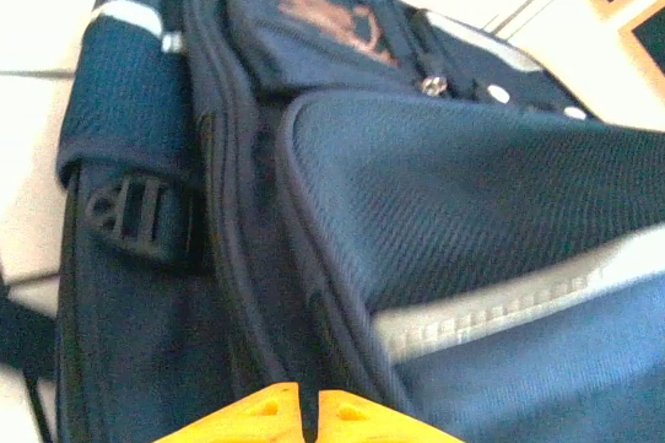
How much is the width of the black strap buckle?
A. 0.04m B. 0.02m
A
